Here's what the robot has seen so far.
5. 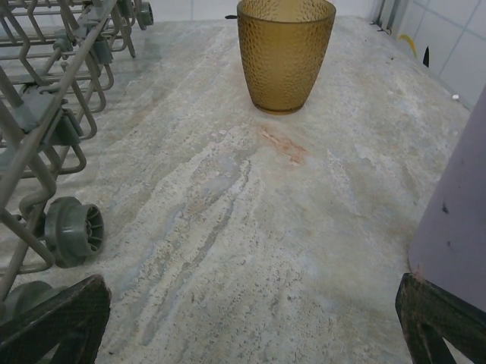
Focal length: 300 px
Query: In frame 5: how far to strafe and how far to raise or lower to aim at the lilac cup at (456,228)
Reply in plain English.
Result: Aligning the claw with the lilac cup at (456,228) in the gripper's frame takes 82 millimeters right and 4 millimeters up.
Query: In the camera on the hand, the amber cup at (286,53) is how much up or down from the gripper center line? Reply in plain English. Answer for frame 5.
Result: To line the gripper up with the amber cup at (286,53) in its own frame, it must move 63 millimeters up.
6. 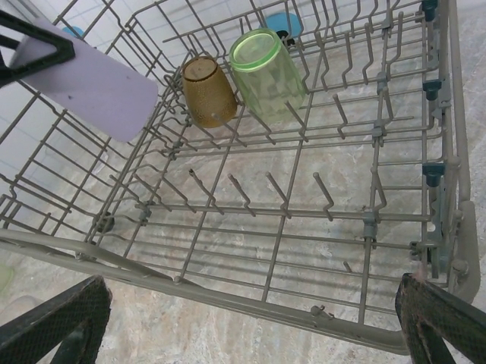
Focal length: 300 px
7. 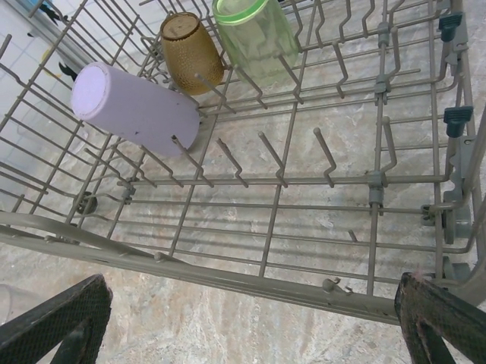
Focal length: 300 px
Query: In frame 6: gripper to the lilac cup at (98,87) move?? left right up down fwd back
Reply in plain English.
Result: Seen from the gripper's frame, the fingertips reach the lilac cup at (98,87) by moving 157 millimeters left, 28 millimeters up and 245 millimeters forward.
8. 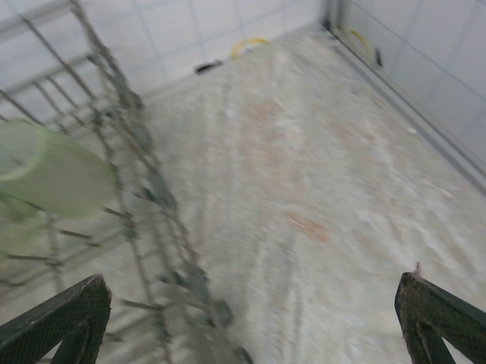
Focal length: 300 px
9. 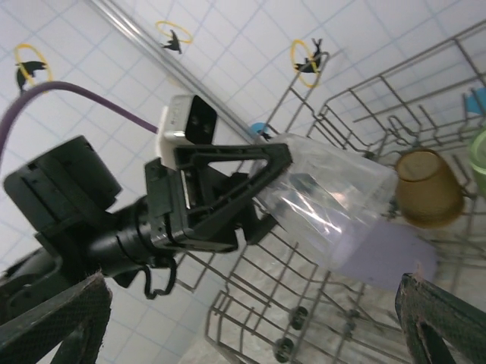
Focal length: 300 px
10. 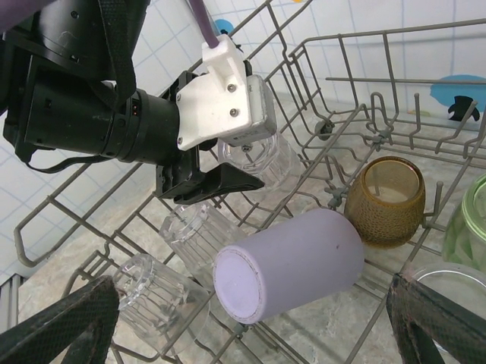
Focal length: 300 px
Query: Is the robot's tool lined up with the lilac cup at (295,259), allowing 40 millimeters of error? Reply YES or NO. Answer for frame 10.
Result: NO
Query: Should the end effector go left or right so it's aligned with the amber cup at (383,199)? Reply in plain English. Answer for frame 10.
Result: Compared with the jaws, the amber cup at (383,199) is off to the right.
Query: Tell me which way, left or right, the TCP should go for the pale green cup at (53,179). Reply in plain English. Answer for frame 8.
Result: Relative to the end effector, the pale green cup at (53,179) falls on the left.
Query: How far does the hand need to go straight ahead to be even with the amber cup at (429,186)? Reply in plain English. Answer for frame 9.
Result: Along the gripper's pointing direction, the amber cup at (429,186) lies ahead of the fingertips by 216 millimeters.
